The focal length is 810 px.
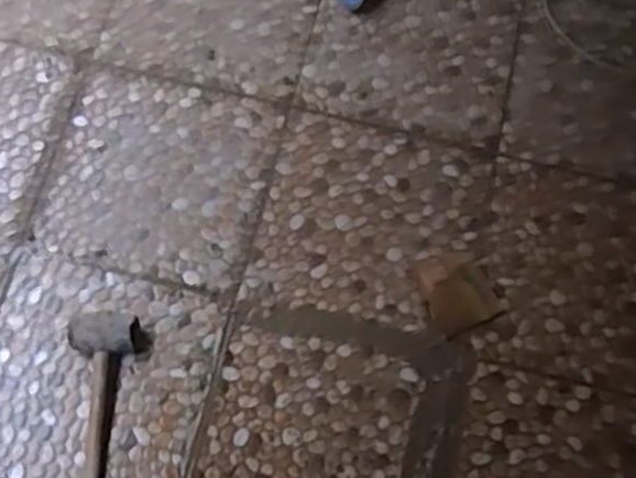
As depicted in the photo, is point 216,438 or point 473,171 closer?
point 216,438

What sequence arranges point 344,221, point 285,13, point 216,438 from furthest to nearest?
point 285,13, point 344,221, point 216,438

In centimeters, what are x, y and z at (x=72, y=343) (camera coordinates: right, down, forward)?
(-39.6, 16.8, 128.3)

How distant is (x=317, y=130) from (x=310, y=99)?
6.6cm

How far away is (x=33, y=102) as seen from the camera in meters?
1.497

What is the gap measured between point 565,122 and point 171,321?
2.695 ft

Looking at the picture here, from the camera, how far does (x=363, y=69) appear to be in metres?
1.574

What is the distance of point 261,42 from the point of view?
1.578 meters

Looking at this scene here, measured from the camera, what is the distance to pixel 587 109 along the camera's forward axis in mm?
1574

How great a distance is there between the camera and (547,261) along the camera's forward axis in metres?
1.451

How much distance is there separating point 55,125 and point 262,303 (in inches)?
20.04

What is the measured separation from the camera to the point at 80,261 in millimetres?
1397

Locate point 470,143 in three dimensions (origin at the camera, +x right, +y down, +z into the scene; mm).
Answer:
(281, -174, 1528)

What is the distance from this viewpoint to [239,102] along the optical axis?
5.016 feet

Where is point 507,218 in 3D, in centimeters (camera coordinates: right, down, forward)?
(34.0, -3.5, 147.4)

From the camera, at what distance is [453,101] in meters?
1.558

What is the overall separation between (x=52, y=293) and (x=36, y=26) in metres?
0.533

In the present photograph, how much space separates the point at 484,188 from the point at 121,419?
758mm

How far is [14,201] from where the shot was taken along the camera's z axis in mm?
1428

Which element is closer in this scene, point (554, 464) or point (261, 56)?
point (554, 464)

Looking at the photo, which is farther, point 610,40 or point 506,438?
point 610,40

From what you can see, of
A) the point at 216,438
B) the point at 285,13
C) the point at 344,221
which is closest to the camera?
the point at 216,438

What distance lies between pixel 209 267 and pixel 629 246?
74.8 centimetres
